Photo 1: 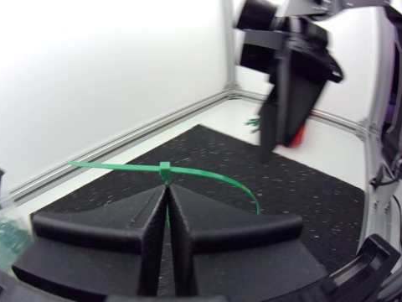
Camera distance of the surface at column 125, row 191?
40.4 centimetres

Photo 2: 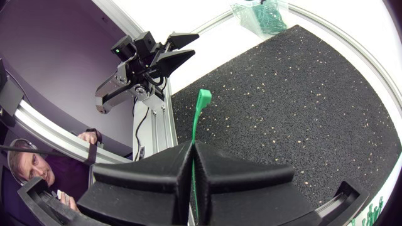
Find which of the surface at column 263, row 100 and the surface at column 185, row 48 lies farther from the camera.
the surface at column 185, row 48

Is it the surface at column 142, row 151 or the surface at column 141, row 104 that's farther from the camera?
the surface at column 141, row 104

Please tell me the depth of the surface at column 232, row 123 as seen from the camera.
35.0 centimetres

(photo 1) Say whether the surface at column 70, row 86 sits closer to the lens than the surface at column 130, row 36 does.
yes

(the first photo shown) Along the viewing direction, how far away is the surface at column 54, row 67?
35.0 centimetres

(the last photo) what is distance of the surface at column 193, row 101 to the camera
46.4 centimetres

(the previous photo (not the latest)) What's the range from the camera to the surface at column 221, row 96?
88.6 centimetres

